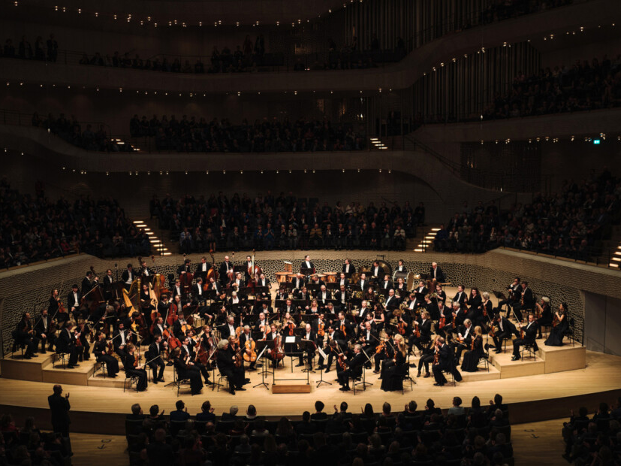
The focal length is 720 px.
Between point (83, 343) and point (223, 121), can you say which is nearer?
point (83, 343)

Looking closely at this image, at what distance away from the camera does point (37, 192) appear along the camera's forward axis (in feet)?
95.5

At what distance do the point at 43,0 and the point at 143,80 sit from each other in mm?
5347

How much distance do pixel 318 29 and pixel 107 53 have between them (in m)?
10.7

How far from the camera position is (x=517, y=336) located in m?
19.6

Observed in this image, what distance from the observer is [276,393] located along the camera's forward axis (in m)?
17.7

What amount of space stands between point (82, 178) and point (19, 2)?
25.9 feet

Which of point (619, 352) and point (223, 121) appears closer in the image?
point (619, 352)

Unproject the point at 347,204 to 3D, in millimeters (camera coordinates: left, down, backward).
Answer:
(-1777, -1396, -35009)

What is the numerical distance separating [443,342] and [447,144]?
52.2 feet

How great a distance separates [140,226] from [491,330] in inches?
662

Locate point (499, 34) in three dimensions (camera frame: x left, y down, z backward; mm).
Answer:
(-7473, -7814, -28645)

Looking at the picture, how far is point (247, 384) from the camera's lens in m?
18.3

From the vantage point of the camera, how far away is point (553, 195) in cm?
2614

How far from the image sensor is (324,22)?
37348 mm

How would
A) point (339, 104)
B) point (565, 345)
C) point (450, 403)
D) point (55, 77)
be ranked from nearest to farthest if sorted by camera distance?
1. point (450, 403)
2. point (565, 345)
3. point (55, 77)
4. point (339, 104)

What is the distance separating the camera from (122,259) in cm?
2714

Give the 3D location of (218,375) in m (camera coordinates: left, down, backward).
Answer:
(2.40, 3.72, -18.94)

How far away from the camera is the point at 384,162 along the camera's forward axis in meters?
32.8

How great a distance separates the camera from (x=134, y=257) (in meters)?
27.4

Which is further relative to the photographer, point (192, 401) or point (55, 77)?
point (55, 77)

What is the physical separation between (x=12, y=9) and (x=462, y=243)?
2172cm

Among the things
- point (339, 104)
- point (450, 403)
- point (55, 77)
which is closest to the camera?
point (450, 403)
